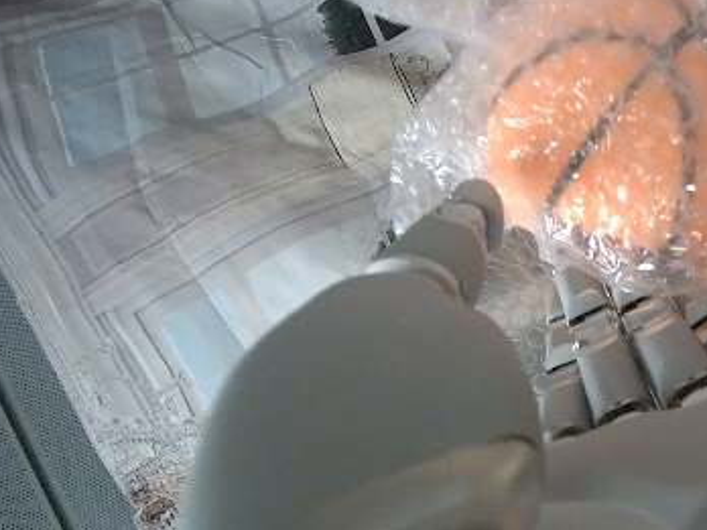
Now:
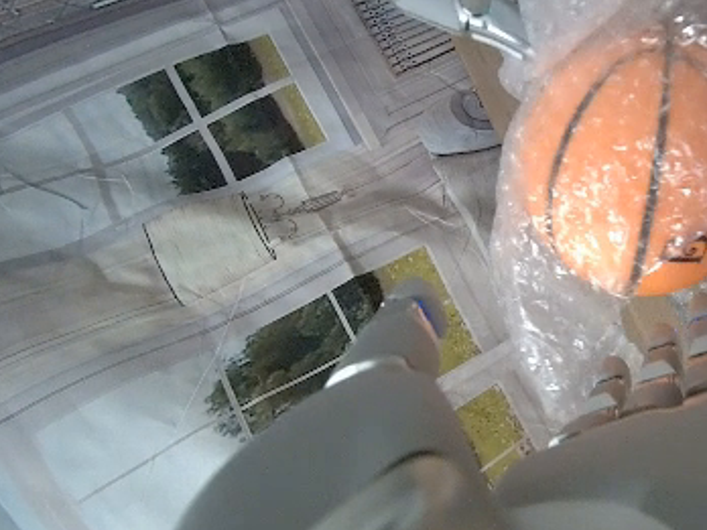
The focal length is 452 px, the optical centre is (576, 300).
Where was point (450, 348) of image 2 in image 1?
hidden
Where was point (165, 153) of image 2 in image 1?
[321, 11]
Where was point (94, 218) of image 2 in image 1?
[269, 78]
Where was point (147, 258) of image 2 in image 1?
[314, 119]
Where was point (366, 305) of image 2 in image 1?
hidden
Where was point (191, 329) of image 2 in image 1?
[356, 191]
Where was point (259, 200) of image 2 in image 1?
[406, 62]
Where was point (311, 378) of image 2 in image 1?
hidden
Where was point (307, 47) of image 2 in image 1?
out of view
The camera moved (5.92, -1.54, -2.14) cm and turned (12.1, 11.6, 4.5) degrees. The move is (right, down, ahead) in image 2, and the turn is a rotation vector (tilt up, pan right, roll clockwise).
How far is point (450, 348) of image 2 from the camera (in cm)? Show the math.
In image 1: hidden, so can't triangulate
Depth ~ 56.8 cm
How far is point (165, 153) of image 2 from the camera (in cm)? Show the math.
In image 1: (321, 11)
Lens distortion: small, but non-square pixels can throw off triangulation
Depth ~ 57.1 cm
